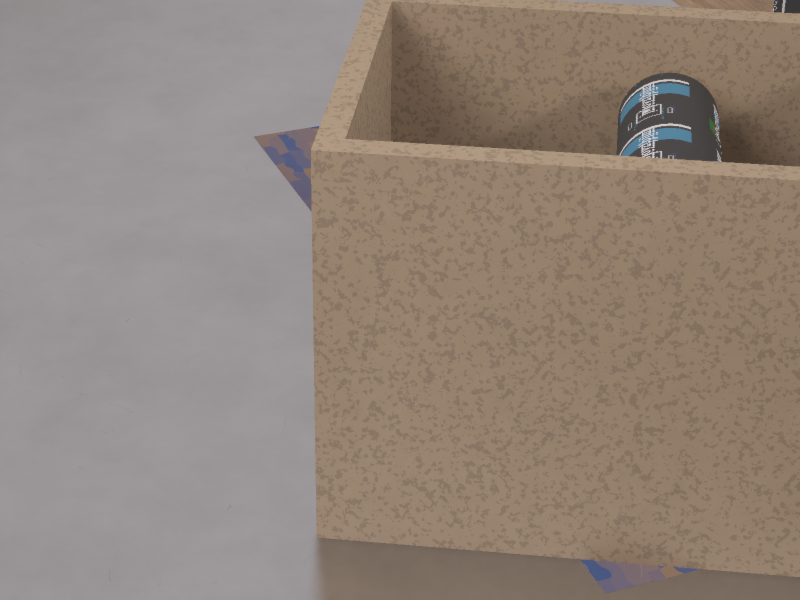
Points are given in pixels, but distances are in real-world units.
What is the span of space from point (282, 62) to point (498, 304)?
25.64 inches

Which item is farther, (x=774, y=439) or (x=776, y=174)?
(x=774, y=439)

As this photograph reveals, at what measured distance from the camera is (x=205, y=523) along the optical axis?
1.011 meters

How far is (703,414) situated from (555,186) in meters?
0.140

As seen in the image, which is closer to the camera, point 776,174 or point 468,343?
point 776,174

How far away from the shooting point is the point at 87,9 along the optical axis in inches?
63.72

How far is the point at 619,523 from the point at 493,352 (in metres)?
0.115

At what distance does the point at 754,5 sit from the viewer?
4.004 metres

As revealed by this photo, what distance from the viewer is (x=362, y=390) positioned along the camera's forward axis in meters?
0.953

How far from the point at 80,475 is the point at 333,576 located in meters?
0.162

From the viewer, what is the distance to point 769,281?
896 millimetres

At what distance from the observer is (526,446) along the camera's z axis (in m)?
0.958

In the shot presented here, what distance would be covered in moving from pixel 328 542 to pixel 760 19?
356 mm

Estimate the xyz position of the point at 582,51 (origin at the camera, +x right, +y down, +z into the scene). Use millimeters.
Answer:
(98, -133, 1050)

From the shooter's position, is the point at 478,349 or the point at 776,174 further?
the point at 478,349

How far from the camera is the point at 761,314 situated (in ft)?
2.969

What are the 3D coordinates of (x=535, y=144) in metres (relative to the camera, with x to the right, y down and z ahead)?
(0.075, -0.086, 1.081)

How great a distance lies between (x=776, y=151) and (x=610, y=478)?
0.731ft

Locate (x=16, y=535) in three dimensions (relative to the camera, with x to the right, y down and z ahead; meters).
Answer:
(-0.196, 0.121, 1.001)

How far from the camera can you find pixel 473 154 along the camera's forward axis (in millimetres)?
888

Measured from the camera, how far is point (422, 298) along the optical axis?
0.923m
